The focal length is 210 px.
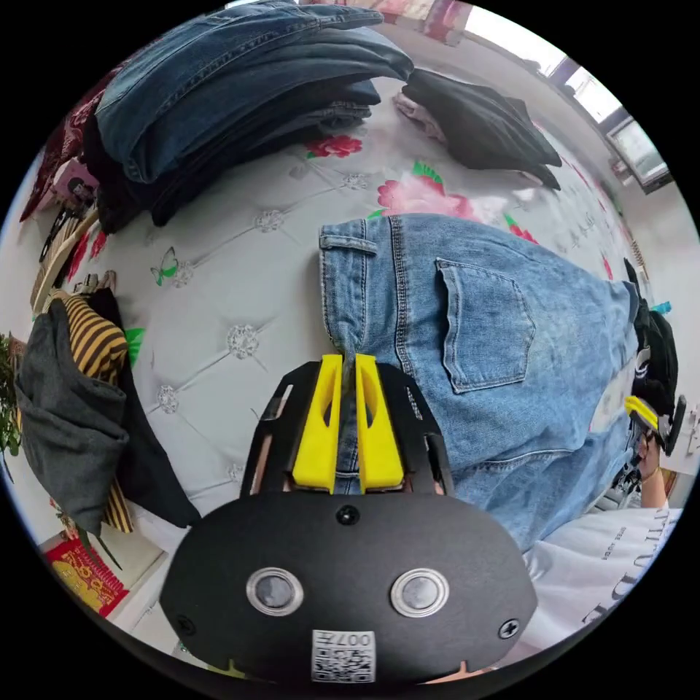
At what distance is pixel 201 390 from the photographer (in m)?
0.174

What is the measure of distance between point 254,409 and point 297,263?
0.483ft

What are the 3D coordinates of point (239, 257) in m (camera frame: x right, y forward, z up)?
(-0.120, 0.183, 0.105)

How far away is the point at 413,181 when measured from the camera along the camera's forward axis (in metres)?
0.203

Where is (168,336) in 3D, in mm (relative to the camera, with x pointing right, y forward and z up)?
(-205, 172, 22)

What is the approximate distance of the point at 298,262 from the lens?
0.613ft

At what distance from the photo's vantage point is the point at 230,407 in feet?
0.576

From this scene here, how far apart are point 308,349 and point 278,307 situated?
0.050 metres

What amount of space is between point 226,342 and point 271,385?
63mm

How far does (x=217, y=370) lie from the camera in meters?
0.176

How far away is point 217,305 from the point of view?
17.9 cm

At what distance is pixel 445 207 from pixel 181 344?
0.350m

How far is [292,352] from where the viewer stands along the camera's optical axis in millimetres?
182

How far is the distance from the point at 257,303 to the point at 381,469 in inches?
7.07

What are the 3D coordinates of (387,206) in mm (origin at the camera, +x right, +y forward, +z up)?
(40, 198, 173)

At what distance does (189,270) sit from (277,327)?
13.7 cm

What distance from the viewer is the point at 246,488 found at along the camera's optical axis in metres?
0.055

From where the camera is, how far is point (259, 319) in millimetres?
181
